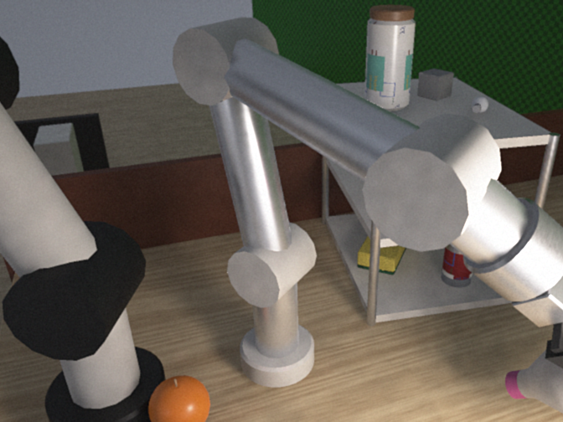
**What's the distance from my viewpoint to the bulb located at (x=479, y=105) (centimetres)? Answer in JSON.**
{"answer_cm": 77.7}

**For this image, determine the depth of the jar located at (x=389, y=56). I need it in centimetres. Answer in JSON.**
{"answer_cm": 77.2}

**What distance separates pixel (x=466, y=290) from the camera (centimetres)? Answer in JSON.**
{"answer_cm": 85.7}

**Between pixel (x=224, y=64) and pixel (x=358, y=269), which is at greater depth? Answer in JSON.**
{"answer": "pixel (x=358, y=269)"}

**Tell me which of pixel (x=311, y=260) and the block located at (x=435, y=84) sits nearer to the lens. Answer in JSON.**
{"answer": "pixel (x=311, y=260)"}

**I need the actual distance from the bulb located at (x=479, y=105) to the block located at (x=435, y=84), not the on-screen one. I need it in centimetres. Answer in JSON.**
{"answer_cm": 9.8}

